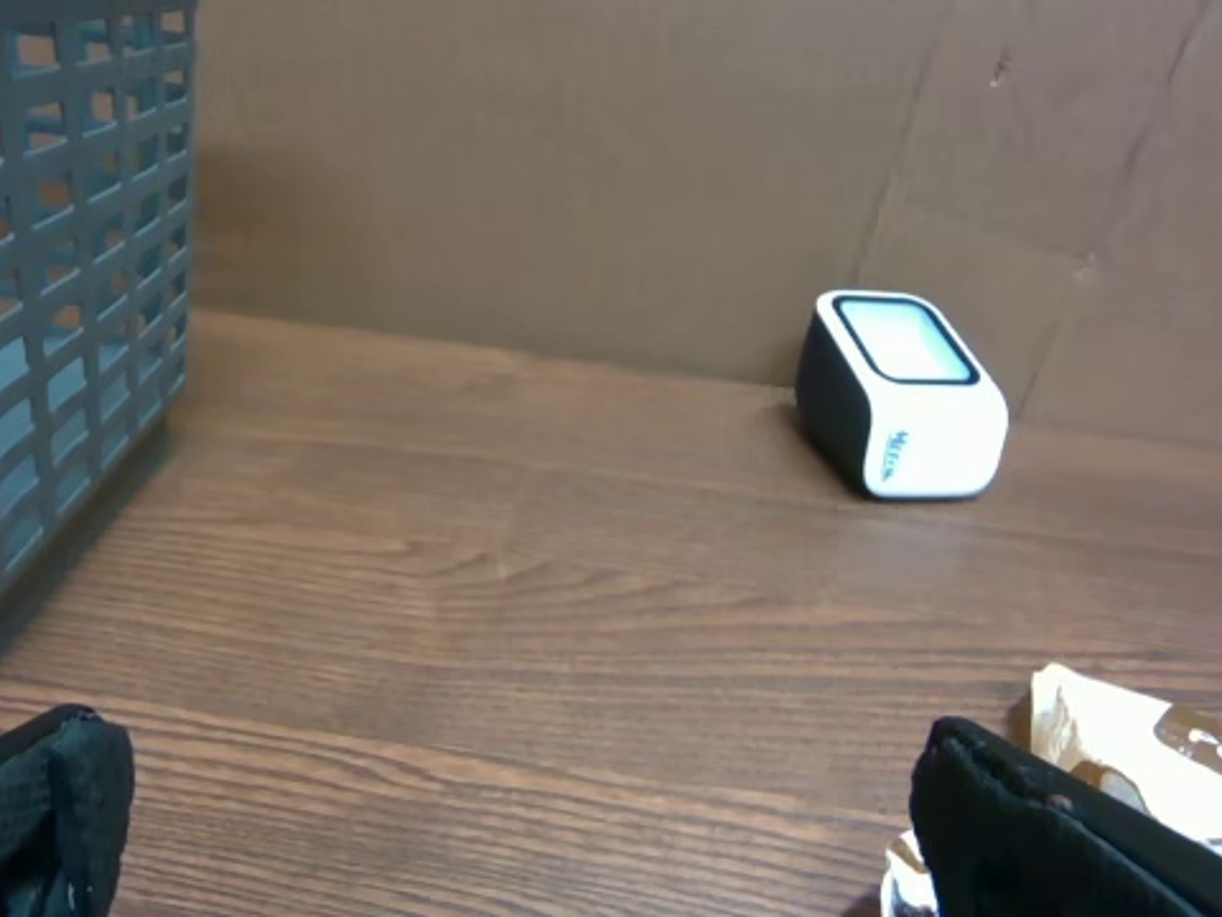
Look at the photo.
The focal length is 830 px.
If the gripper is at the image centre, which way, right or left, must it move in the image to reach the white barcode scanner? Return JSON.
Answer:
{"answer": "right"}
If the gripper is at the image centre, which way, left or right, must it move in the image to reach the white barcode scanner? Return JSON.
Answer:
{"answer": "right"}
